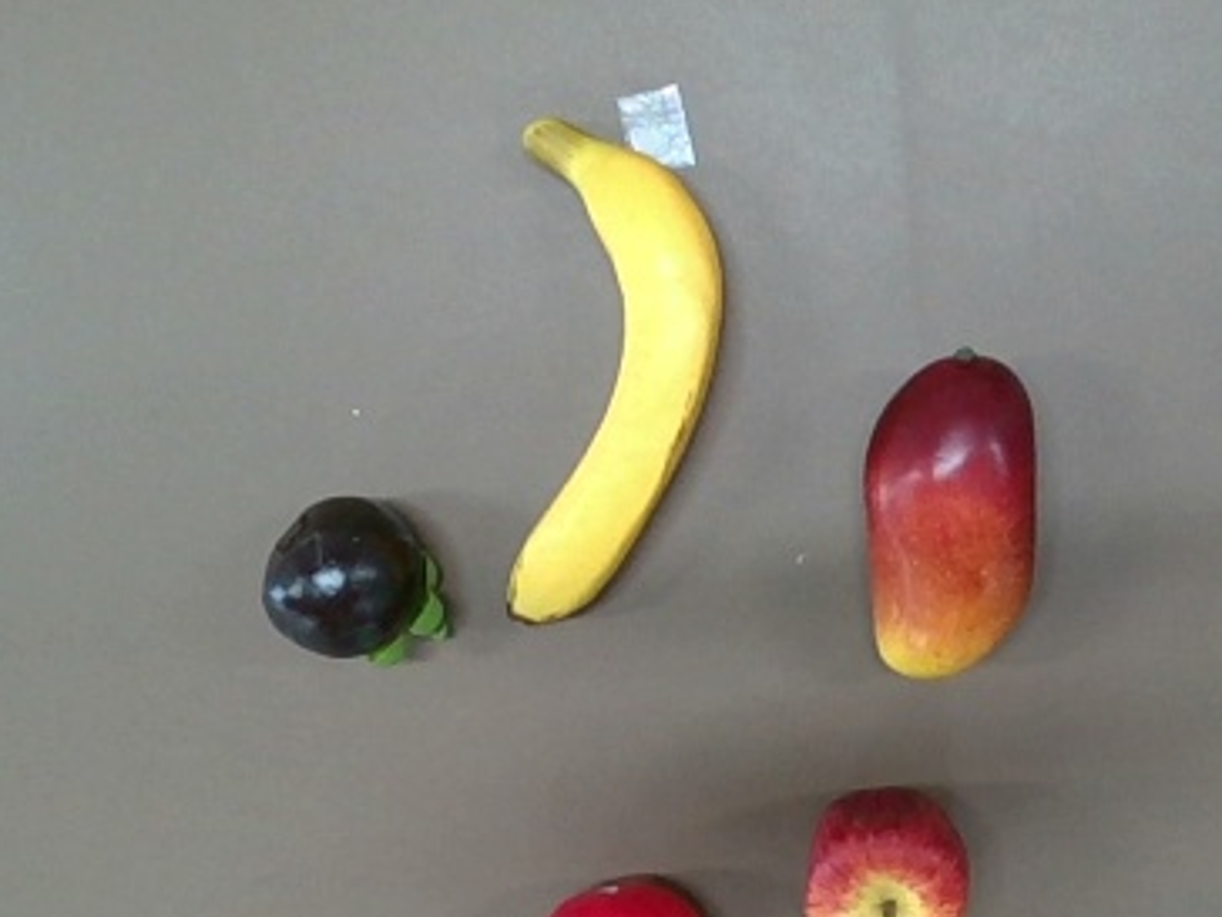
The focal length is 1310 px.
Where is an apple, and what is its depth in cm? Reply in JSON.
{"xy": [891, 881], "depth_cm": 49.2}
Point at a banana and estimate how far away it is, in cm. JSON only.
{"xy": [626, 367], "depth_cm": 47.7}
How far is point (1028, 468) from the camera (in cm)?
46.6
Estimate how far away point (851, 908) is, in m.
0.495
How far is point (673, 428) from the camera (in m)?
0.481
